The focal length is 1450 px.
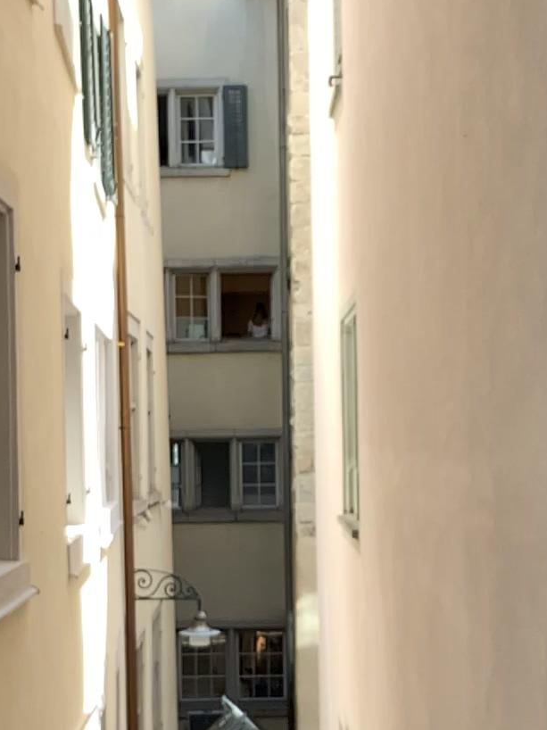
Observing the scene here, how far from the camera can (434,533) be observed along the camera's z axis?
4.28 meters

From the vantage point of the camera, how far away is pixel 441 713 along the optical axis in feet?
13.2

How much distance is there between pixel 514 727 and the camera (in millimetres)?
3314

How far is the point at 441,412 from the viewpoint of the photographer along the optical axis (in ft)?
13.9

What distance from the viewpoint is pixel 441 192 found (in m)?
4.32

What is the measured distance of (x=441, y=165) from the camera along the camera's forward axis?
4.32m
